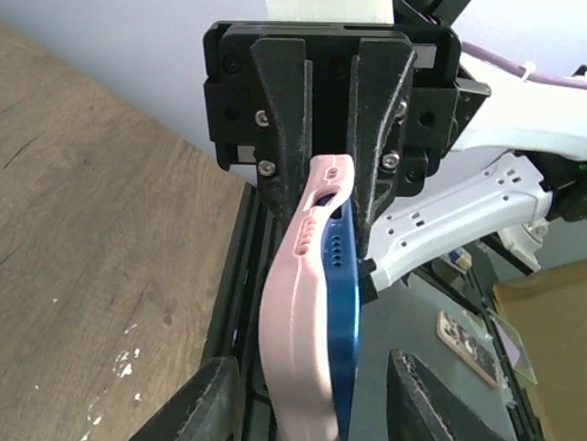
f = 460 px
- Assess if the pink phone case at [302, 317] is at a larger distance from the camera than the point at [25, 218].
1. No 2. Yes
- 1
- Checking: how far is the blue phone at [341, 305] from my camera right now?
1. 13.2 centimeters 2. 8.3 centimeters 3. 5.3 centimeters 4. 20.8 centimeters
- 2
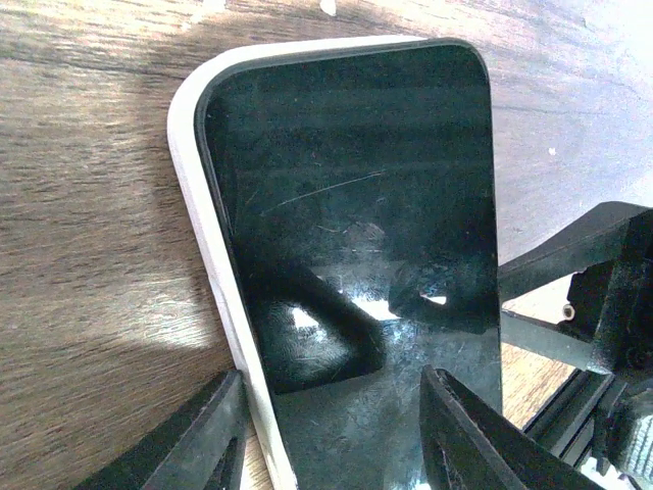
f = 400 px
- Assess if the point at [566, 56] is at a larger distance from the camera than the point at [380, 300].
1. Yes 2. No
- 1
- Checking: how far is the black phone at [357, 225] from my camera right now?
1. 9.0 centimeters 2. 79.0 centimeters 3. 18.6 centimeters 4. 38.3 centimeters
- 1
